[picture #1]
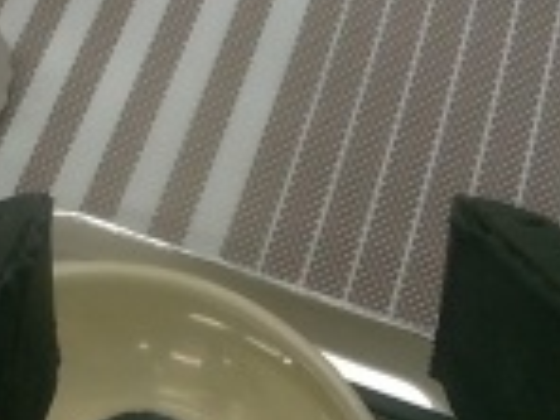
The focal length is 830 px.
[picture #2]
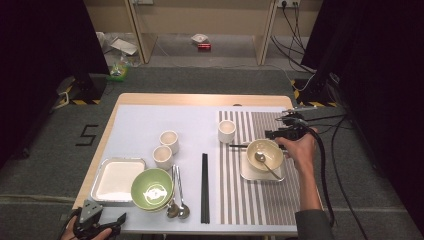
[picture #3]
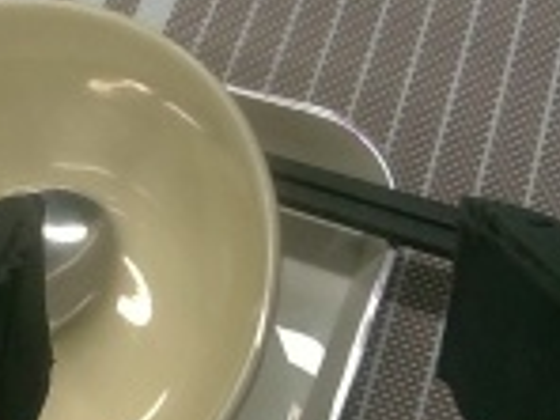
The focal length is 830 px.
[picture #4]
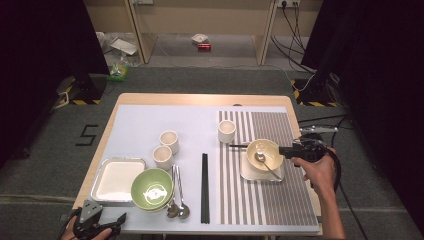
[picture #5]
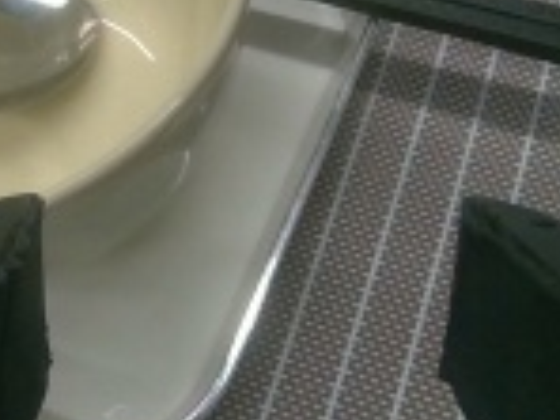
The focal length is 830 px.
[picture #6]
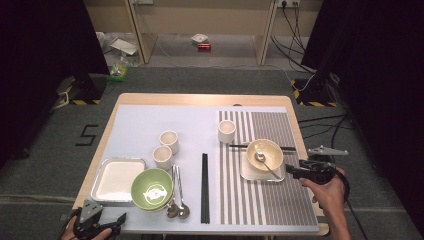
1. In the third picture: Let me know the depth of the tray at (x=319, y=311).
Roughly 21.4 centimetres from the viewpoint.
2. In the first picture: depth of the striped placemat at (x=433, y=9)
Maybe 26.8 centimetres.
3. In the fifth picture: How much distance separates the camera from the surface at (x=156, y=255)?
19.5 centimetres, roughly.
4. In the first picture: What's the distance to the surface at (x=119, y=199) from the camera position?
I'd say 24.6 centimetres.
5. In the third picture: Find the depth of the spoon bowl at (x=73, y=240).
Close to 19.5 centimetres.
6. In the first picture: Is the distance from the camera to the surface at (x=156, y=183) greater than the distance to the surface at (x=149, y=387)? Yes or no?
yes
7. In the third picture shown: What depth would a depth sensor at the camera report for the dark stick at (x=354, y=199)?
I'd say 20.0 centimetres.
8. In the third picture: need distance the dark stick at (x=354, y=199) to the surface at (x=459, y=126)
Somewhere around 5.3 centimetres.
